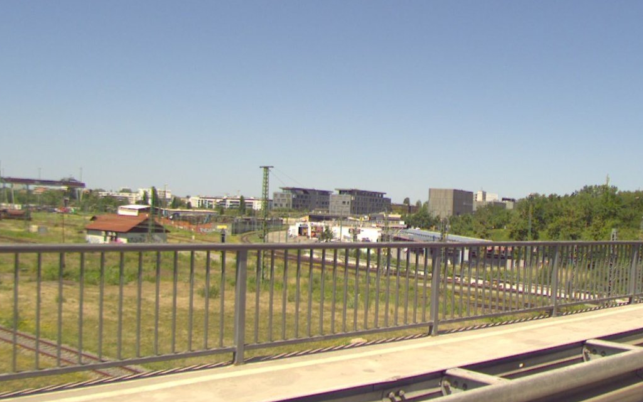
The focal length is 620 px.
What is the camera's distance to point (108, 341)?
144 feet

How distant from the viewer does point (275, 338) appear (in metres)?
45.9

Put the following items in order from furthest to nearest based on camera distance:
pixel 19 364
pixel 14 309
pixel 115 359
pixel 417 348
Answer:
pixel 14 309 > pixel 417 348 > pixel 115 359 > pixel 19 364

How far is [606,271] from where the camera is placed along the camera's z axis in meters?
8.83

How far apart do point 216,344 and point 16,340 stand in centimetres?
1428

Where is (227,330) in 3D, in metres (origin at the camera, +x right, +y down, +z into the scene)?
(-7.07, 9.55, 48.53)

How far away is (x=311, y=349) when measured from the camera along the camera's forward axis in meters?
42.5

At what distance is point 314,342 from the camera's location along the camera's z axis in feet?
148

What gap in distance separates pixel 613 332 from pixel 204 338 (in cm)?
4008

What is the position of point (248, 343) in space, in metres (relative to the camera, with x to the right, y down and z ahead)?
(-4.93, 9.54, 43.78)

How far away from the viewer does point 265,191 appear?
75255 millimetres

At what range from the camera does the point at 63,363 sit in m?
39.2

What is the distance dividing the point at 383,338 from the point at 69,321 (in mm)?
24437

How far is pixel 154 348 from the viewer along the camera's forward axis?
4183 cm

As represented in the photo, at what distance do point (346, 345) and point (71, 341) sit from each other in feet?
61.8

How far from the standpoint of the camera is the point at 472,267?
691 cm

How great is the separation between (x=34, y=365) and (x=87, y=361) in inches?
131

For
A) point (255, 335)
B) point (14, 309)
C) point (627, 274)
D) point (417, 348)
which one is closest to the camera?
point (627, 274)

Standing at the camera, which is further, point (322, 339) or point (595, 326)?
point (322, 339)

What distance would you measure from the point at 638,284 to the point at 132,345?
124ft

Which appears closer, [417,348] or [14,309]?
[417,348]

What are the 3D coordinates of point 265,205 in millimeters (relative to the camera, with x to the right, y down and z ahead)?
(-6513, 586, 75234)

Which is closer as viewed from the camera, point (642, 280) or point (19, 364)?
point (642, 280)
